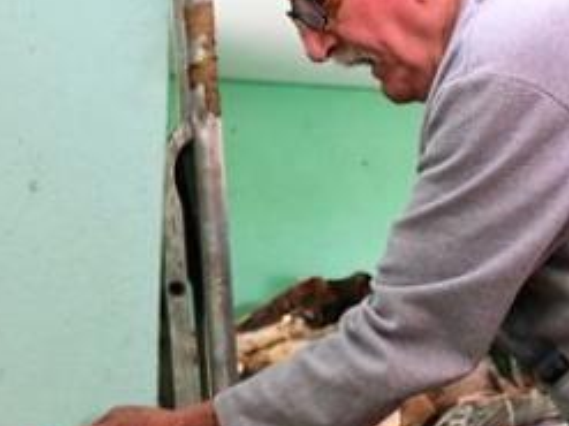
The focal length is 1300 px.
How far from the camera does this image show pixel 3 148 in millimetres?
1374

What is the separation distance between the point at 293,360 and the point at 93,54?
0.39m

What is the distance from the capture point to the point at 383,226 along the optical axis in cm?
467

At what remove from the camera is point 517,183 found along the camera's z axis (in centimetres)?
116

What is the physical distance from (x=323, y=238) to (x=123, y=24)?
322 centimetres

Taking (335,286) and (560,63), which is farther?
(335,286)

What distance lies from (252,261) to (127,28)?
3.16m

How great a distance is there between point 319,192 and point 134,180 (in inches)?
128

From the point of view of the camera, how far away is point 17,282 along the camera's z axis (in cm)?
136

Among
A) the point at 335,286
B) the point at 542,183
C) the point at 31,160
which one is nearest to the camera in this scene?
the point at 542,183

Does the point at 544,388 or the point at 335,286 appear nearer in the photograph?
the point at 544,388

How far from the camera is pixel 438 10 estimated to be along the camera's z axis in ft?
4.38

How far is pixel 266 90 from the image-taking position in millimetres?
4685

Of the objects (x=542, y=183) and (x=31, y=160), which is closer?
(x=542, y=183)

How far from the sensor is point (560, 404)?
1.33 meters

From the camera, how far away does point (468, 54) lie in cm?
119

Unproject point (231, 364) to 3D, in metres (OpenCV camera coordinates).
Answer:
(-0.06, 0.19, 1.59)

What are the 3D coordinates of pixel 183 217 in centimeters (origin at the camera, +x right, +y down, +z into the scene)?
(-13, 1, 165)

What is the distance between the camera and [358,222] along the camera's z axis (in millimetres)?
4646

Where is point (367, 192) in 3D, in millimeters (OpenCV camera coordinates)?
(298, -73, 4659)

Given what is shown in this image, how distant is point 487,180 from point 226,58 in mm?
3338

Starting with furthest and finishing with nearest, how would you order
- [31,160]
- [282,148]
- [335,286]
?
1. [282,148]
2. [335,286]
3. [31,160]

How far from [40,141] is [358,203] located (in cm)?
331
